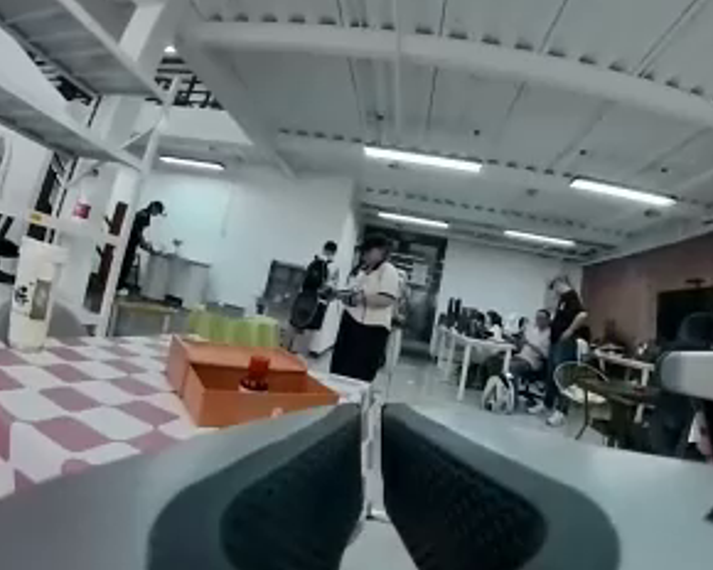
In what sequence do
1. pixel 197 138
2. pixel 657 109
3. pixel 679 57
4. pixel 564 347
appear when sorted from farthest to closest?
pixel 197 138, pixel 564 347, pixel 657 109, pixel 679 57

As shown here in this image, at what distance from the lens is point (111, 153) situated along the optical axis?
1570 mm

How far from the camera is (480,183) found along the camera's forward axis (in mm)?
4527

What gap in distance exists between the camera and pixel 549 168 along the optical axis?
13.222 feet

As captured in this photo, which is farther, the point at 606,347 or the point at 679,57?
the point at 606,347

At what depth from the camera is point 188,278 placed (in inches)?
207.05

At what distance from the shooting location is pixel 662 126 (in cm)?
257.0

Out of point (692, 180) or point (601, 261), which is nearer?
point (692, 180)

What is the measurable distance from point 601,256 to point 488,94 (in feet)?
13.376

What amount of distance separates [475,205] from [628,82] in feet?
10.386

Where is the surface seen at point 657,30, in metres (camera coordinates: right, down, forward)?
(1.929, -1.545, 1.604)

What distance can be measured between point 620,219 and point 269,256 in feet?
16.945

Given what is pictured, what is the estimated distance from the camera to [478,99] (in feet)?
9.685

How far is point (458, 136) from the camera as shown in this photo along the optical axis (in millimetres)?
3739

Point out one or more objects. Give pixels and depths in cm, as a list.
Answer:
- box (237, 399): 54.4 cm

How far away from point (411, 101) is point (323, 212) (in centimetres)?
219.5

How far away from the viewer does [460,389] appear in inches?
174.42

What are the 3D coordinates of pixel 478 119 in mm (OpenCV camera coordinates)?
(1203, -1611, 3294)
